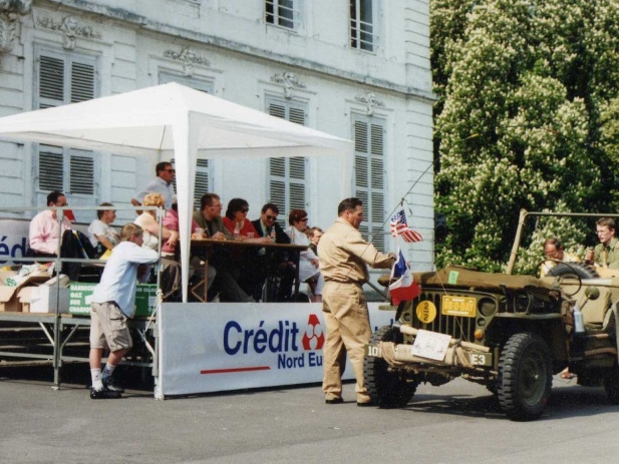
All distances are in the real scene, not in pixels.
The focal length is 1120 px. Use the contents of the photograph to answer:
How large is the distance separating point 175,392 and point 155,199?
2.45 meters

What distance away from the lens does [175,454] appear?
8040mm

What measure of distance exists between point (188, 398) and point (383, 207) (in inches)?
575

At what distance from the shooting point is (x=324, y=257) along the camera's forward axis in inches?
448

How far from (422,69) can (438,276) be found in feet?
56.5

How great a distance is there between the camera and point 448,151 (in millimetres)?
35627

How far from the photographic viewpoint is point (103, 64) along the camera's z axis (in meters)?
19.0

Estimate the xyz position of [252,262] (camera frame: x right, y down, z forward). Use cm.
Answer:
(-71, 38, 1404)

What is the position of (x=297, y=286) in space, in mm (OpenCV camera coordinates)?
(-160, 721, 14944)

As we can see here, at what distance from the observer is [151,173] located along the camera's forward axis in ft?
57.7

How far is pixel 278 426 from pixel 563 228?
2457cm

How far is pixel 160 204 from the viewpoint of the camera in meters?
12.9

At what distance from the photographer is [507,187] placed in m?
34.1

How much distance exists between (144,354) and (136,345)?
315 mm

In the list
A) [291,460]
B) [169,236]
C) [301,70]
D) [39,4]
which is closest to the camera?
[291,460]

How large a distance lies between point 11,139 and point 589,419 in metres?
8.91

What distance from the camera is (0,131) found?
14.6m

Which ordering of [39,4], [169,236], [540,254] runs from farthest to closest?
[540,254]
[39,4]
[169,236]

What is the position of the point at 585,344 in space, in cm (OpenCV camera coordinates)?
(275, 112, 1118)

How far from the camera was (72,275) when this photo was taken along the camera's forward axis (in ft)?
43.8

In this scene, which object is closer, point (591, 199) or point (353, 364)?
point (353, 364)

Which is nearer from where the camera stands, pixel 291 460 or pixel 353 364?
pixel 291 460

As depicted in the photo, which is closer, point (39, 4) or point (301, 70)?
point (39, 4)
